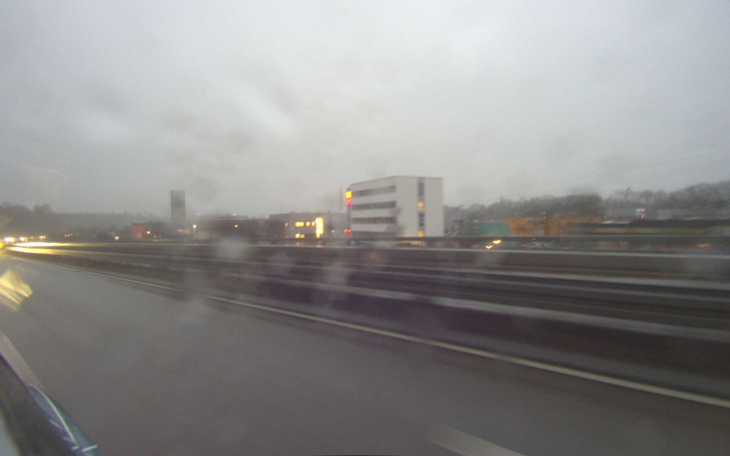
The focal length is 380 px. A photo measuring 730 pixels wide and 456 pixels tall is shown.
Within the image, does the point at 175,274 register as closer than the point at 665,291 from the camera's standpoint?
No

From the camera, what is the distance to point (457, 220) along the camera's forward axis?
6.00 meters

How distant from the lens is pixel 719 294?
13.8 ft

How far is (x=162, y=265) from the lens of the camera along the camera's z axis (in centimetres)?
1294

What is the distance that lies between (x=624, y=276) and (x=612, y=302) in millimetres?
608

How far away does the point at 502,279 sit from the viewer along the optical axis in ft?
19.8

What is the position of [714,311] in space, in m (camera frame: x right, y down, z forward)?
(3.65, 0.85, 3.90)

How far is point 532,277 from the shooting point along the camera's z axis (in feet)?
18.8

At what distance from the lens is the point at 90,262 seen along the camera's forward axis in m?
21.3

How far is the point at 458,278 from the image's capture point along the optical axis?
6.12m

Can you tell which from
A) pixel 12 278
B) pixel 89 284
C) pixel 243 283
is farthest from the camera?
pixel 12 278

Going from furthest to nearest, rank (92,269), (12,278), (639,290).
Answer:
(92,269)
(12,278)
(639,290)

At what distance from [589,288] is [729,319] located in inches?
48.6

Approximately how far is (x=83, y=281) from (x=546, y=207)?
41.2 meters

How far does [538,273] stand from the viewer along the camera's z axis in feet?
17.4

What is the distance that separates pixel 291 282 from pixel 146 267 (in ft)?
30.1

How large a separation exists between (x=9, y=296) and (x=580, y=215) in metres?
51.2

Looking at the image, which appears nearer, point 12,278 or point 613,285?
point 613,285

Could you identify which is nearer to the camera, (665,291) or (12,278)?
(665,291)

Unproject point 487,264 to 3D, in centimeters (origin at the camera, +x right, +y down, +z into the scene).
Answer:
(193, 55, 570)

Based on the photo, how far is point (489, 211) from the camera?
565 cm

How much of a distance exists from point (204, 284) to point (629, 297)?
956cm

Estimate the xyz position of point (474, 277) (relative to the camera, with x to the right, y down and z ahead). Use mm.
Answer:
(1925, 829, 6355)
